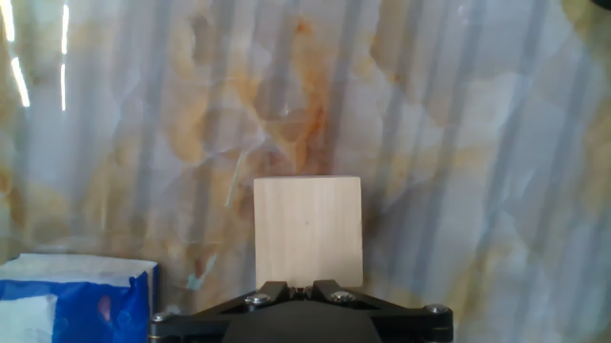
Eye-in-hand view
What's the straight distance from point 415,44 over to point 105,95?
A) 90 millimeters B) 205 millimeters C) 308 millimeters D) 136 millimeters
B

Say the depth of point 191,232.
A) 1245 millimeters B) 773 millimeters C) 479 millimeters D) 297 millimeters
D

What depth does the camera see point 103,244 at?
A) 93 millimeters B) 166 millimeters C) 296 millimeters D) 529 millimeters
C

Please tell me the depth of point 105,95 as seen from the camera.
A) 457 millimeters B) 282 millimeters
B

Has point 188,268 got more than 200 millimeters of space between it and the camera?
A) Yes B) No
A

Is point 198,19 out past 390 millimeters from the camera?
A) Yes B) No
B

